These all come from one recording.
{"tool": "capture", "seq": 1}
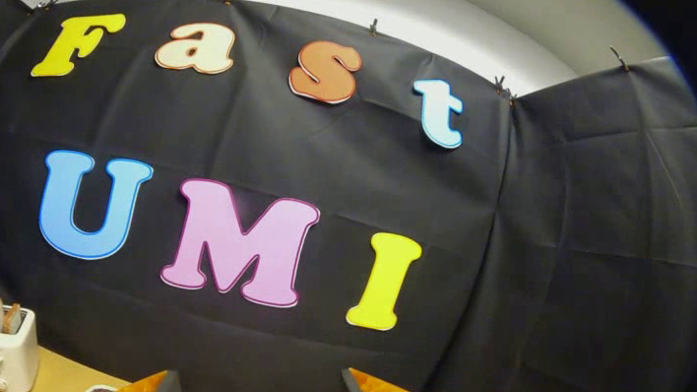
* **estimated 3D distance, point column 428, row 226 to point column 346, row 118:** 39.4 centimeters
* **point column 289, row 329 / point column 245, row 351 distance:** 12.9 centimeters
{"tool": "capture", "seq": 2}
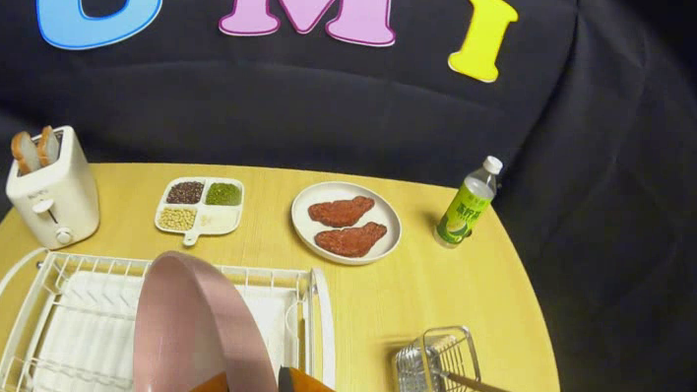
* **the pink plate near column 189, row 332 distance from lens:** 18.5 centimeters
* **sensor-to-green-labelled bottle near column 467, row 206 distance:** 53.8 centimeters
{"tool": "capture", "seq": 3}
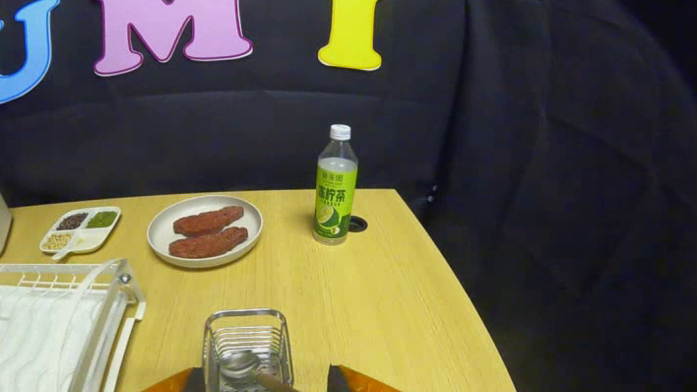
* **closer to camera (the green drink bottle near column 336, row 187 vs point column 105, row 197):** the green drink bottle near column 336, row 187
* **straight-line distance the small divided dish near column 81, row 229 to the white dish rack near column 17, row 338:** 28.6 centimeters
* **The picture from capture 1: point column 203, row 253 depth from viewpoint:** 68.3 centimeters
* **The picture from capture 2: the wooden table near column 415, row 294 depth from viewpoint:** 49.7 centimeters
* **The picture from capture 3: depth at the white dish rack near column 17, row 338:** 20.3 centimeters
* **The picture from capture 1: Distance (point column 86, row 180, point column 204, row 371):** 64.1 centimeters
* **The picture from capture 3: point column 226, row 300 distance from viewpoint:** 36.9 centimeters
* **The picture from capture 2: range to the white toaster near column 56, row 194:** 32.7 centimeters
